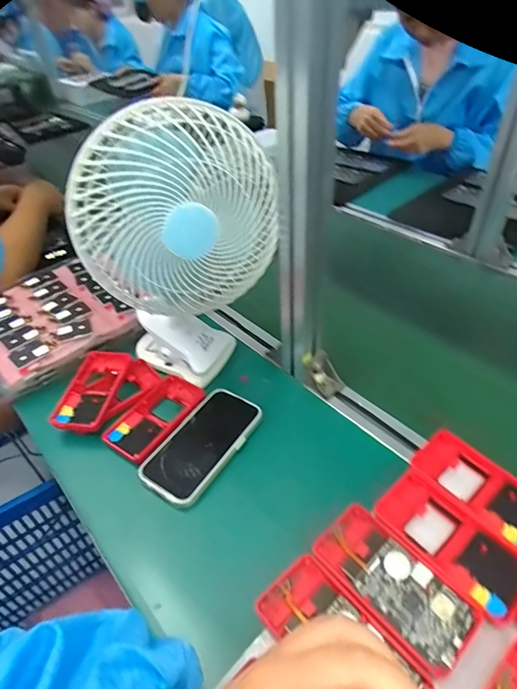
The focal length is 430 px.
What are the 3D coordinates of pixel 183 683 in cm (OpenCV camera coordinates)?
(-4.4, 19.8, 25.4)

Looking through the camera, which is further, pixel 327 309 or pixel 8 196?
pixel 8 196

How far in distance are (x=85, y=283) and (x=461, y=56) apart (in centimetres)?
113.7

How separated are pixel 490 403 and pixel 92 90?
242.7 cm

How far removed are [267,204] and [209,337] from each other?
221 mm

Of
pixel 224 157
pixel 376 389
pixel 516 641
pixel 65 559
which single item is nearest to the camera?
pixel 516 641

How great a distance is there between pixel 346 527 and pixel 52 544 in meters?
0.853

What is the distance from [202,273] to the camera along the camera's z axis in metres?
0.458

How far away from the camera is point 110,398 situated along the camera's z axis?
53.9cm

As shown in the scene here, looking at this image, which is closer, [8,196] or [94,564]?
[8,196]

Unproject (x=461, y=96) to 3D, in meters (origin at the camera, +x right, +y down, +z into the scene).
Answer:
(0.547, -0.668, 1.166)

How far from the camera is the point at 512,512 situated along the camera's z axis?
0.385 meters

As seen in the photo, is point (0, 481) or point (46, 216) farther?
point (0, 481)

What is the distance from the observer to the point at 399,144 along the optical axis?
118.4 cm

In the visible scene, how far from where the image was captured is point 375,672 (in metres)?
0.180

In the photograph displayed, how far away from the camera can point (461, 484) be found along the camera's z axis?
415 mm

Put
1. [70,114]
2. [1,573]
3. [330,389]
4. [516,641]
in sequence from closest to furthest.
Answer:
[516,641], [330,389], [1,573], [70,114]

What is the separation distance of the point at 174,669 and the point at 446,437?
1.056 feet

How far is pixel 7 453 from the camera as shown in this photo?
1412 millimetres

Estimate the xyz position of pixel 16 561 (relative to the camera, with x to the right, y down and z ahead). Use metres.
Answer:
(-0.517, 0.462, 0.925)

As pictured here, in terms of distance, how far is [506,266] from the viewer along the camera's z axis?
2.514 feet

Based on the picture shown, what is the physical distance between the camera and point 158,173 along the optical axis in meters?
0.395

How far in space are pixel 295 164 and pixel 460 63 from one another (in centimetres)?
107.1
